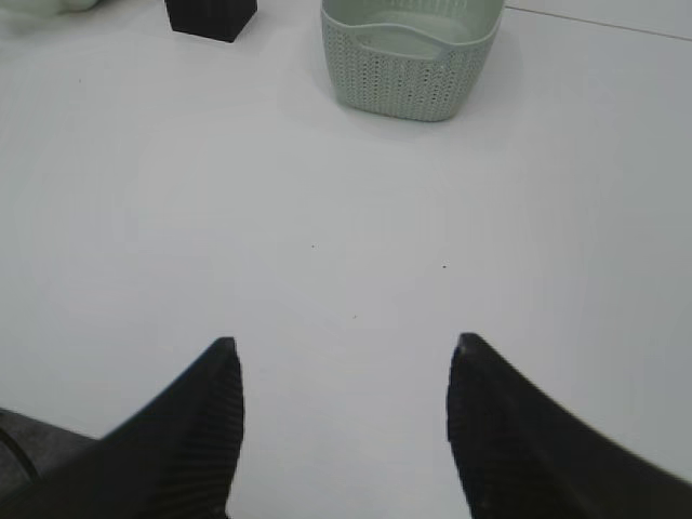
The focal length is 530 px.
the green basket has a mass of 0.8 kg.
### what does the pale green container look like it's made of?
it looks like it's made of plastic.

### For the TCP to reach the basket at column 411, row 60, what translation is needed in the TCP frame?
6.2 cm right, 2.7 cm up, 35.2 cm forward

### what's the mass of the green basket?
0.8 kg

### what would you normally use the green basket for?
it's normally used for holding or storing small items.

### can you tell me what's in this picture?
a mostly empty white table with a pale green basket, a black blocky object and part of something pale green near the far edge, and two dark gripper fingers in the foreground.

